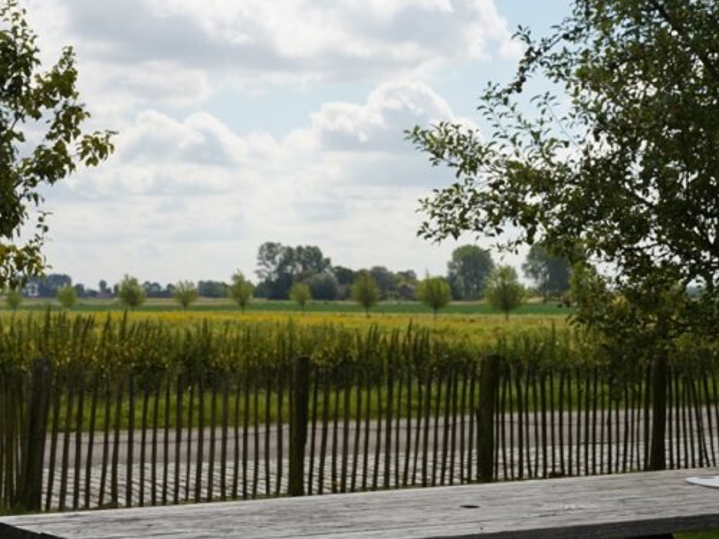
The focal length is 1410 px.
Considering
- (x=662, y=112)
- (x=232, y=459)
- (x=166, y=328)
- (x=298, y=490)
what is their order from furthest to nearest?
1. (x=166, y=328)
2. (x=232, y=459)
3. (x=298, y=490)
4. (x=662, y=112)

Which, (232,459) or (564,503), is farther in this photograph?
(232,459)

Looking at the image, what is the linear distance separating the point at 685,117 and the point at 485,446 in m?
5.04

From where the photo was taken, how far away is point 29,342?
20898 millimetres

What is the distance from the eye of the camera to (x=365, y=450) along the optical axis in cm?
1464

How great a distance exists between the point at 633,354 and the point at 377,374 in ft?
11.4

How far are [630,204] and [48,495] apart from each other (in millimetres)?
5767

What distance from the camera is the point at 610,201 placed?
463 inches

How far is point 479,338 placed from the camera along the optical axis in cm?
3305

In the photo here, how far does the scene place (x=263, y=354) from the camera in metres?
23.2

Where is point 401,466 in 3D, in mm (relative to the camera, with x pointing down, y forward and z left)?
(2248, 16005, -484)

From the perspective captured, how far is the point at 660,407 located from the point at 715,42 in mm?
5955

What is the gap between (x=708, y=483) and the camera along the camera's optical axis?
691 cm

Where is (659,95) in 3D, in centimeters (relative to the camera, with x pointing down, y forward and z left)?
(-145, 1164, -249)

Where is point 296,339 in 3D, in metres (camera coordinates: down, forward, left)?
(1.28, 25.52, 1.13)

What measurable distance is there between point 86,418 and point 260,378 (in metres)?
6.38

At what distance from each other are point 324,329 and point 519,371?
13362 mm

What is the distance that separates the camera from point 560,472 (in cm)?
1573

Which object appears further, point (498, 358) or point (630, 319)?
point (498, 358)

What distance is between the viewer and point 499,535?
5.25 metres

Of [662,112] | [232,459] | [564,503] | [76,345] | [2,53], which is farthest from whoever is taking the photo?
[76,345]

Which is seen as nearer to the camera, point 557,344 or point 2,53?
point 2,53

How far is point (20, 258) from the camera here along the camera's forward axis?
9.94 m
